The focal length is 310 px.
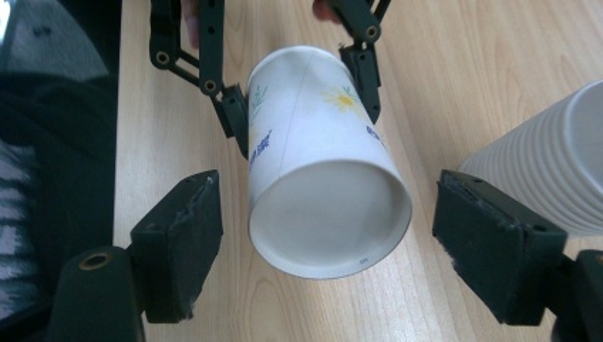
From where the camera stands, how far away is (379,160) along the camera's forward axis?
0.09 metres

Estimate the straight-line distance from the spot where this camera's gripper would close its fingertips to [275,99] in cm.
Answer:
4.2

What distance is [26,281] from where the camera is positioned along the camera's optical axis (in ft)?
0.74

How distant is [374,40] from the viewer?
0.14m

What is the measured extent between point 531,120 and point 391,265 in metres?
0.12

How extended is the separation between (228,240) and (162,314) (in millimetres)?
148

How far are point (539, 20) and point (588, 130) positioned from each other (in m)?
0.22

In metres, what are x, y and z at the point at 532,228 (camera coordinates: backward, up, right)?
(-0.066, -0.012, 0.050)

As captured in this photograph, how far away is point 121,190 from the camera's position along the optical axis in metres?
0.23

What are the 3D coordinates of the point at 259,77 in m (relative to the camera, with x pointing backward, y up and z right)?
(-0.139, 0.042, -0.018)

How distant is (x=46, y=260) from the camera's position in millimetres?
240

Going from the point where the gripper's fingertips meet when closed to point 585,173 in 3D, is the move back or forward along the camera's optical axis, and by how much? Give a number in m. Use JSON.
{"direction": "forward", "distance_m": 0.022}

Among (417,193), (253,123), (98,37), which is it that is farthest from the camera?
(98,37)

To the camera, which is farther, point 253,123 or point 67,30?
point 67,30

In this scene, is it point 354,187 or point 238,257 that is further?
point 238,257

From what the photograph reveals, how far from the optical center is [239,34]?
0.886ft

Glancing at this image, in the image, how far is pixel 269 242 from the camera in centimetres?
10.9

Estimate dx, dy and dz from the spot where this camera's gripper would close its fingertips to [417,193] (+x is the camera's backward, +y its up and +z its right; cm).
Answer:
(-11.9, -0.8, 7.9)

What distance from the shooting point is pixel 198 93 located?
25.2cm

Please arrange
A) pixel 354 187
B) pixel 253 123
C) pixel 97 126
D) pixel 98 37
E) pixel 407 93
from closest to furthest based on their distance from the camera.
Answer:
pixel 354 187, pixel 253 123, pixel 407 93, pixel 97 126, pixel 98 37

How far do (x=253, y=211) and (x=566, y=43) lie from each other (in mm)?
342

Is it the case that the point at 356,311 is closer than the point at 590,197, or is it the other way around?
the point at 590,197

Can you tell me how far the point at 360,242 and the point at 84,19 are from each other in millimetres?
484

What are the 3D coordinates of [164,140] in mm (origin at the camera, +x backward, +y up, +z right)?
(-239, 24, -105)

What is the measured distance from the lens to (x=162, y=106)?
0.813ft

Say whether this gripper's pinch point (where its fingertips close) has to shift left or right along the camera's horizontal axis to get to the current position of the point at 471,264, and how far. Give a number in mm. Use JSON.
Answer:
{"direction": "right", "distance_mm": 37}

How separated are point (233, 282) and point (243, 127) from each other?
11.4cm
